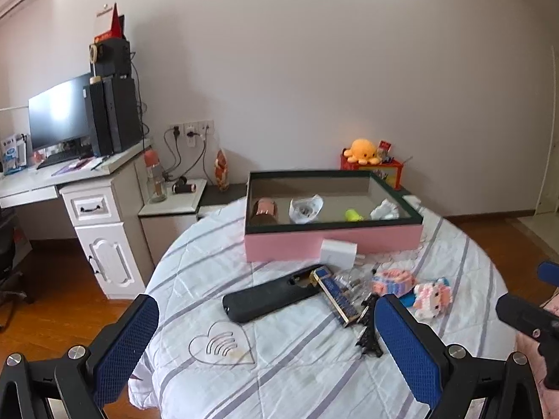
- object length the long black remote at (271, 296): 115 mm
